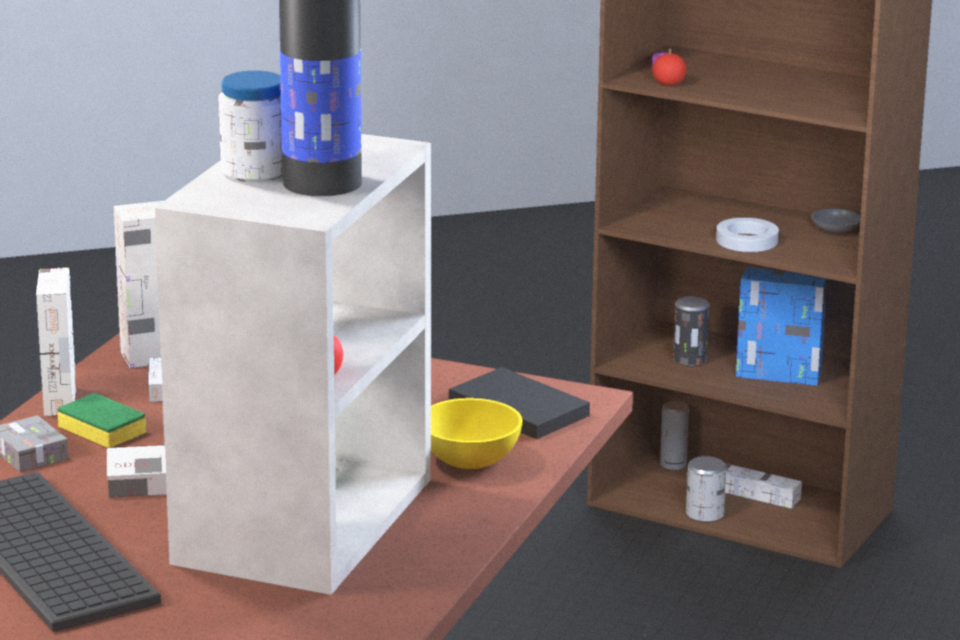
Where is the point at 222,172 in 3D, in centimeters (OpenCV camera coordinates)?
(-29.0, -16.6, 293.3)

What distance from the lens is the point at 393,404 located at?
124.37 inches

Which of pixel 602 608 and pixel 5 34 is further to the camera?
pixel 5 34

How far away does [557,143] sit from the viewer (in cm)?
664.4

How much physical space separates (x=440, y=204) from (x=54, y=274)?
3.296 metres

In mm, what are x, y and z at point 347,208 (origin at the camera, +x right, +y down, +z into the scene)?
(-144, -121, 2829)

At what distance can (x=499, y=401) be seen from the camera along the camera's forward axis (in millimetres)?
3366

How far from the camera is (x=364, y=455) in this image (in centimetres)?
320.0

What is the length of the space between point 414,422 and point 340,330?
0.176m

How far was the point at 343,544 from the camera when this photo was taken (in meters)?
3.006

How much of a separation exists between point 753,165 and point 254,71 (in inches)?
88.25

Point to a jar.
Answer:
[251, 126]

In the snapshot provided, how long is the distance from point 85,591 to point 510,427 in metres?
0.625

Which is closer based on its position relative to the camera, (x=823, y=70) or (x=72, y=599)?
(x=72, y=599)

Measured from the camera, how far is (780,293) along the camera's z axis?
489.6cm

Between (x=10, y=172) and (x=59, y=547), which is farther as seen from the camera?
(x=10, y=172)

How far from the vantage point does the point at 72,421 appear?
3.307 meters

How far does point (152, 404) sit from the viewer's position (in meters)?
3.399
